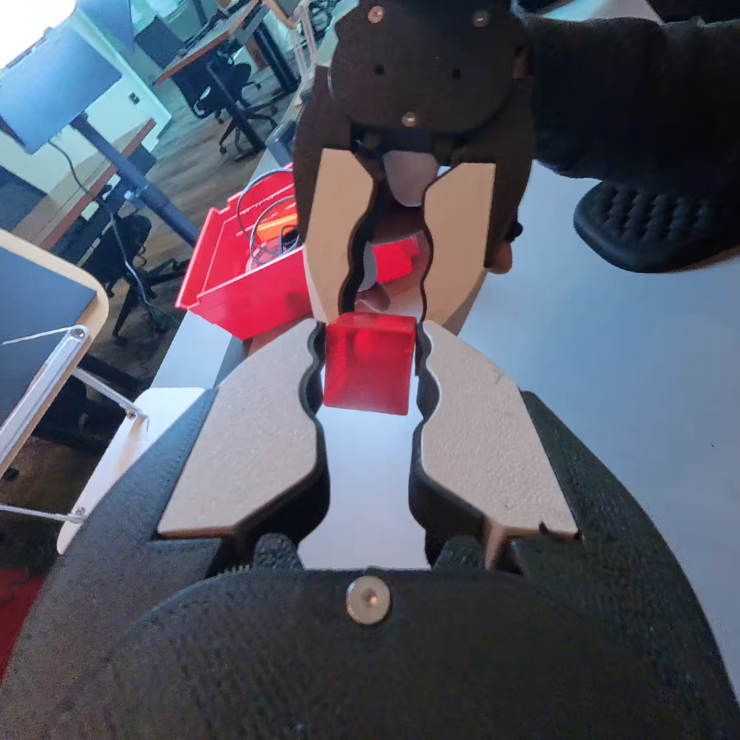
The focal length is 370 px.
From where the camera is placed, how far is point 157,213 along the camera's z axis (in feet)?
2.148

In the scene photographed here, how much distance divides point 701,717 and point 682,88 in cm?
29.8

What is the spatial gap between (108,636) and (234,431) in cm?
3.8

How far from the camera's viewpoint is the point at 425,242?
44.9 centimetres

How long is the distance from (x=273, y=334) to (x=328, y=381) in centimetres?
38.4

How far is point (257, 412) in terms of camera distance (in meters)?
0.087

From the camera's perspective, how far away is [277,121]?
326.8cm

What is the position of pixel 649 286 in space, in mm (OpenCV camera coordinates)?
(234, -71, 303)

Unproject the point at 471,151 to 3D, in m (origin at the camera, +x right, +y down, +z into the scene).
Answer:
(0.040, -0.088, 0.142)

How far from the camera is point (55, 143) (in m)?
4.037

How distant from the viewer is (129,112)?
4.726 metres

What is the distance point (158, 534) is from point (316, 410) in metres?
0.051

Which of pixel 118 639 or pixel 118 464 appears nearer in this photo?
pixel 118 639

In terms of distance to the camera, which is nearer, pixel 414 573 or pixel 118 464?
pixel 414 573

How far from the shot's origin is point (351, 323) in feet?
0.446

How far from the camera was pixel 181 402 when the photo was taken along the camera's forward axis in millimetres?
513

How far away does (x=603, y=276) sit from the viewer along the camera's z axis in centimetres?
32.6

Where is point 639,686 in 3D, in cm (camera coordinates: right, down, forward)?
(3.1, 3.7, 4.5)

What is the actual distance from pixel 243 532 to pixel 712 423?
0.304m

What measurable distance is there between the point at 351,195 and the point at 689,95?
0.222 metres
